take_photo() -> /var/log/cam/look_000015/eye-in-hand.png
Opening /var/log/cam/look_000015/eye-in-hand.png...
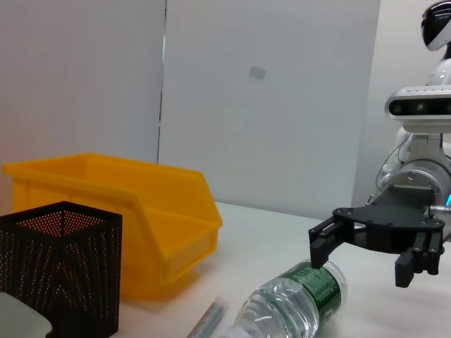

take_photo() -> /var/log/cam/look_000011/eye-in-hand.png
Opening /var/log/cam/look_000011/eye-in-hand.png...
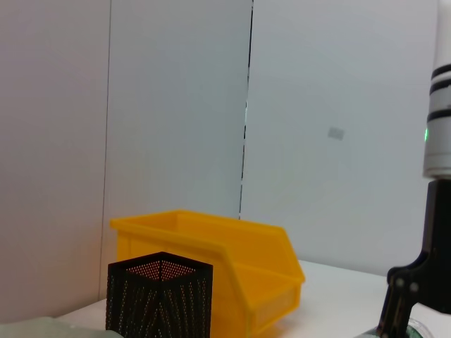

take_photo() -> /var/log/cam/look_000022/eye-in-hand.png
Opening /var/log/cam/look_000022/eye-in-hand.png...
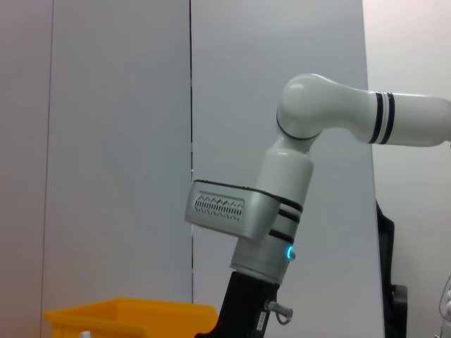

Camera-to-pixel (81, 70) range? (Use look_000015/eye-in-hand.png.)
65.7 centimeters
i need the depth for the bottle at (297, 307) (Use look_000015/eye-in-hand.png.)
36.5 centimeters
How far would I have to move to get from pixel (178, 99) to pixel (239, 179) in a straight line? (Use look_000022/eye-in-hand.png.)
23.6 centimeters
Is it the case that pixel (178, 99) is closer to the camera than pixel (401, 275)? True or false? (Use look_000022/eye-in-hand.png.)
true
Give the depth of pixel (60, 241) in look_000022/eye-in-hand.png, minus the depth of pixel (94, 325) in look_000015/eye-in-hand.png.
30.4 centimeters
